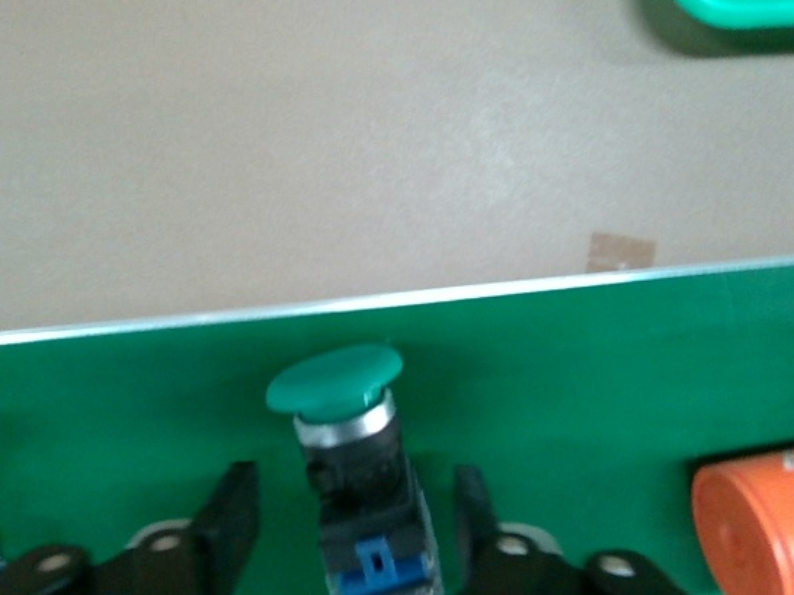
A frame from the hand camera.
Operator: Output the position of the green-capped button relative to the camera: x, y, z in inches, axes x right, y down, z forward.
Robot: (-0.7, 1.1, 6.1)
Operator: Could you estimate the x, y, z coordinates of the orange cylinder relative to the camera? I'd like them in inches, and the axes are x right, y down, z forward.
Robot: (4.1, 2.4, 6.0)
